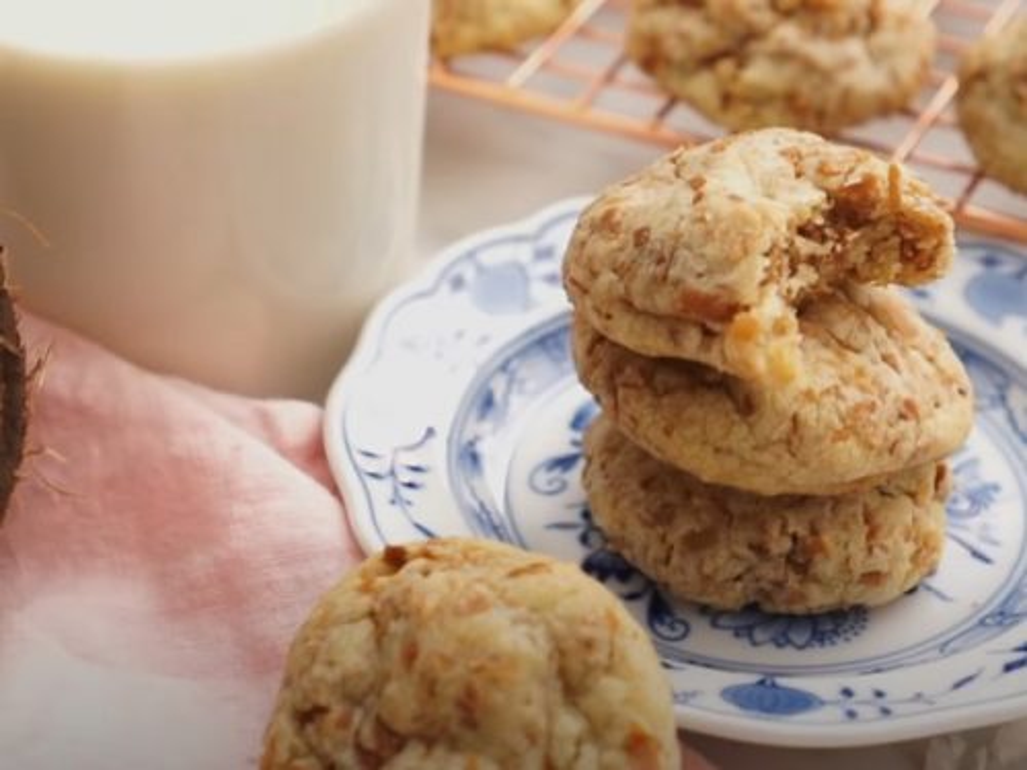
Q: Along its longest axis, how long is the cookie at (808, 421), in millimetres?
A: That's around 63 mm.
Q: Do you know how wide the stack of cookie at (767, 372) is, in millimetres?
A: Maybe 62 mm.
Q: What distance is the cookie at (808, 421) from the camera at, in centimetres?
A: Maybe 48.3 cm.
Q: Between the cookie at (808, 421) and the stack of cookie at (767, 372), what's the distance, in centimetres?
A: About 2.1 cm, straight-line.
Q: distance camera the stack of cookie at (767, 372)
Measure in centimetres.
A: It's roughly 46.6 cm from the lens.
